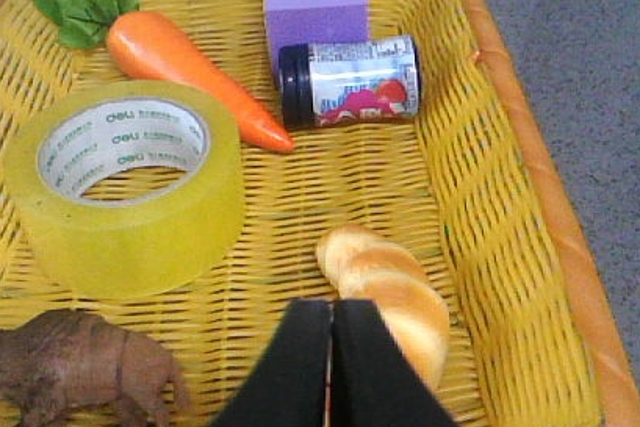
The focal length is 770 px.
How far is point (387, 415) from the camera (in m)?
0.081
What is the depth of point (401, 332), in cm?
29.4
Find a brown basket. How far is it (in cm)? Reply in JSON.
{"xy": [462, 186], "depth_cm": 38.1}
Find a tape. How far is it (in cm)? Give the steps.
Pixel: (152, 241)
Endpoints: (14, 203), (241, 175)
Size in the image = sqrt((241 - 14)^2 + (203 - 175)^2) = 229 px
Physical size: about 10.1 cm
Distance = focal length * physical size / size in the image = 770 * 10.1 / 229 = 34.0 cm
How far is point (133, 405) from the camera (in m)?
0.301
